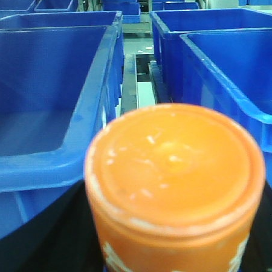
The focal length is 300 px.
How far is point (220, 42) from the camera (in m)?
0.597
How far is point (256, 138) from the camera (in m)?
0.263
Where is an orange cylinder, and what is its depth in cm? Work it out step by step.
Location: (173, 168)
Edge pixels: (86, 187), (263, 187)
Apparent size = 263 − 86 = 177 px
True size ≈ 4.6 cm
Depth = focal length × true size / apparent size = 300 × 4.6 / 177 = 7.8 cm
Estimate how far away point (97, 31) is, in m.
0.558
